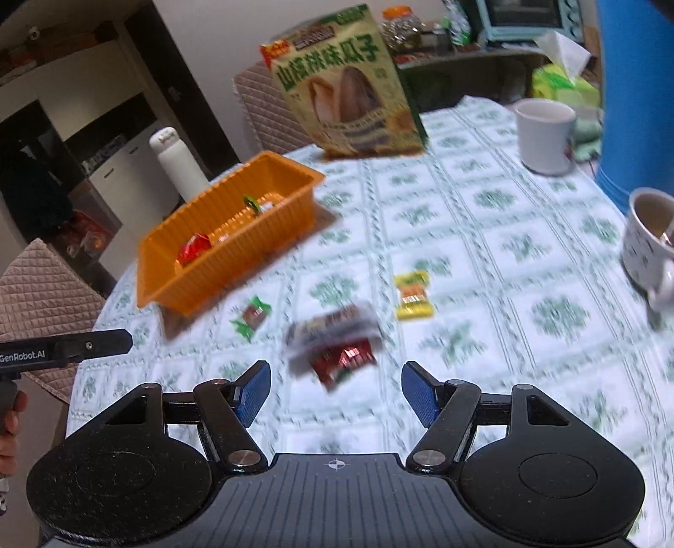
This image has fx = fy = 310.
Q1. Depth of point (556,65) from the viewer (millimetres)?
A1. 362 mm.

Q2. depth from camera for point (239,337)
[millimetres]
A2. 325 mm.

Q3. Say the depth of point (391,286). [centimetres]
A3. 30.1 cm.

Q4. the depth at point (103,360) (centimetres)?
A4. 39.7 cm.

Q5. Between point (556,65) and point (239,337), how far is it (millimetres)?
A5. 699 mm.

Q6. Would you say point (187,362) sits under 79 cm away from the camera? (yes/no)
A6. Yes.

